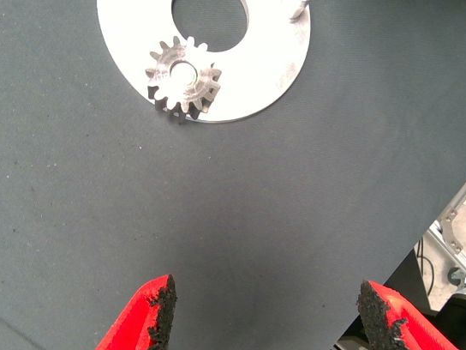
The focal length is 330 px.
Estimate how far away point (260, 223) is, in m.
0.23
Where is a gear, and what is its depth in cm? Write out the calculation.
Position in the image: (182, 86)
Edge pixels: (165, 109), (197, 46)
Size in pixels = sqrt((197 - 165)^2 + (109 - 46)^2) = 71 px
Physical size ≈ 4.0 cm
Depth = focal length * physical size / size in pixels = 330 * 4.0 / 71 = 18.6 cm
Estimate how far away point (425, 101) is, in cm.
25.7
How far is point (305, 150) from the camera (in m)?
0.23
